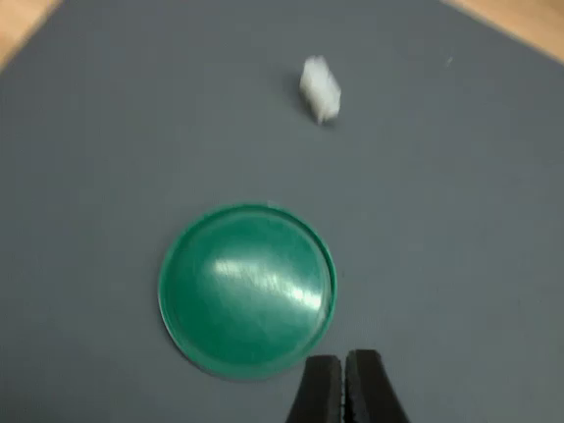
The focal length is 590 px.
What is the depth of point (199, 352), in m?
0.292
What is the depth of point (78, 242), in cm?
30.7
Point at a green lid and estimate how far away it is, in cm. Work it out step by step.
Pixel: (247, 277)
Opposite edges: (168, 330), (327, 250)
Size in the image = √((327 − 168)² + (330 − 250)²) = 178 px
Actual size ≈ 9.0 cm
Depth = focal length × actual size / size in the image = 590 × 9.0 / 178 = 29.8 cm
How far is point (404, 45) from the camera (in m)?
0.349
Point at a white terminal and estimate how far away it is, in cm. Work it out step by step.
Pixel: (319, 85)
Opposite edges: (305, 96), (334, 80)
Size in the image = √((334 − 305)² + (96 − 80)²) = 33 px
Actual size ≈ 1.9 cm
Depth = focal length × actual size / size in the image = 590 × 1.9 / 33 = 34.0 cm
